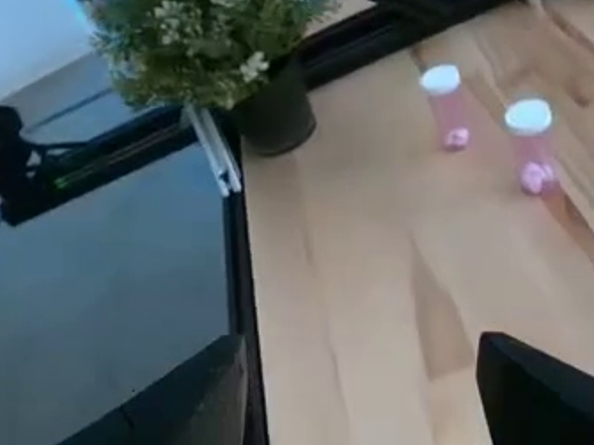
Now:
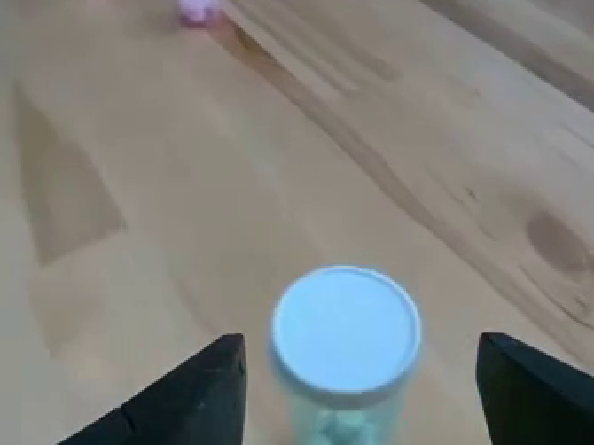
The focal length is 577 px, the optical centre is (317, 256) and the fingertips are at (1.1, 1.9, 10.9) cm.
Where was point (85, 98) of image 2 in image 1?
[453, 254]
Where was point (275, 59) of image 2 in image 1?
[592, 230]
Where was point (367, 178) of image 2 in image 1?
out of view
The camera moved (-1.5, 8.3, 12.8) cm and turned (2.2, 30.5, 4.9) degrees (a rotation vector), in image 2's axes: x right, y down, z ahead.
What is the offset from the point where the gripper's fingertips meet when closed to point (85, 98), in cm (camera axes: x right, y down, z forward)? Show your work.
Same point in image 1: (453, 254)
Lens distortion: small
Without the rotation = (453, 254) rotated by (-2.2, -30.5, -4.9) degrees = (139, 279)
Shift in y = 279 - 98 = 181 px
Pixels from centre = 279 - 256 = 23 px
Depth = (focal length * move down - pixels from centre * move ahead) / shift = (577 * 8.3 - 23 * 12.8) / 181 = (4789.1 - 294.4) / 181 = 4494.7 / 181 = 24.8 cm
Right of the camera = (x - centre x) * depth / focal length = (85 - 317) * 24.8 / 577 = -10.0 cm
Down from the camera = (y - centre y) * depth / focal length = (98 - 256) * 24.8 / 577 = -6.8 cm
From the fingertips = (right, down, depth) - fingertips = (-10.0, -6.8, 24.8) - (1.1, 1.9, 10.9) = (-11.1, -8.7, 13.9) cm
Between the fingers? no
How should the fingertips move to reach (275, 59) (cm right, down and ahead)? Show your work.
Same point in image 1: (592, 230)
Lens distortion: small
Without the rotation = (592, 230) rotated by (-2.2, -30.5, -4.9) degrees = (265, 245)
Shift in y = 245 - 59 = 186 px
Pixels from centre = 245 - 256 = -11 px
Depth = (focal length * move down - pixels from centre * move ahead) / shift = (577 * 8.3 - (-11) * 12.8) / 186 = (4789.1 - (-140.8)) / 186 = 4929.9 / 186 = 26.5 cm
Right of the camera = (x - centre x) * depth / focal length = (275 - 317) * 26.5 / 577 = -1.9 cm
Down from the camera = (y - centre y) * depth / focal length = (59 - 256) * 26.5 / 577 = -9.0 cm
From the fingertips = (right, down, depth) - fingertips = (-1.9, -9.0, 26.5) - (1.1, 1.9, 10.9) = (-3.0, -10.9, 15.6) cm
Between the fingers? no
